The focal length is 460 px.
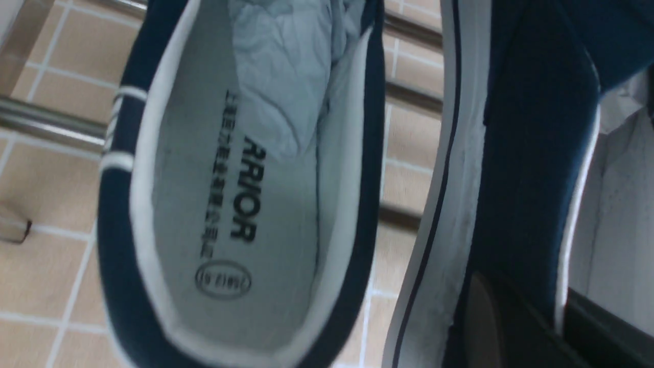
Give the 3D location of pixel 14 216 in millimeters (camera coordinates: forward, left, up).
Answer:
(205, 140, -12)

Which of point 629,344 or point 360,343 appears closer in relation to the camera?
point 629,344

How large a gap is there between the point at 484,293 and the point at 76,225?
0.651ft

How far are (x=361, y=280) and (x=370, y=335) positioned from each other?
154 millimetres

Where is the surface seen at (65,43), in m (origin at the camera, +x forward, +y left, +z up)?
(0.250, 0.143, 0.079)

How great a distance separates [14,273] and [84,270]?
0.094ft

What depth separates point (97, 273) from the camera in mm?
222

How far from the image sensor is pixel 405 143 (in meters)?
0.297

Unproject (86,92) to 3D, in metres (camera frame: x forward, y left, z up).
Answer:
(0.245, 0.129, 0.052)

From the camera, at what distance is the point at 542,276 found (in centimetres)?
9.9

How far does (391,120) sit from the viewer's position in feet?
0.977

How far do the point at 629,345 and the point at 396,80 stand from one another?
0.247m

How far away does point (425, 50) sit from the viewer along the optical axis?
0.324 m

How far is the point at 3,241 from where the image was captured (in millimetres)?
213

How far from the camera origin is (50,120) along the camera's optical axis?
232 millimetres

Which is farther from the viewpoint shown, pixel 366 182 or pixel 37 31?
pixel 37 31

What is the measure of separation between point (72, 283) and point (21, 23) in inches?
5.65

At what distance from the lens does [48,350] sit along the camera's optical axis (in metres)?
0.206

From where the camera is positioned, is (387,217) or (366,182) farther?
(387,217)

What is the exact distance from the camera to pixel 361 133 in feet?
0.411

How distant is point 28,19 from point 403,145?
0.736 feet

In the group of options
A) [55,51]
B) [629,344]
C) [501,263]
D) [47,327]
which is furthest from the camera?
[55,51]

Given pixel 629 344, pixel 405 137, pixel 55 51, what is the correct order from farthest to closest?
pixel 405 137 → pixel 55 51 → pixel 629 344
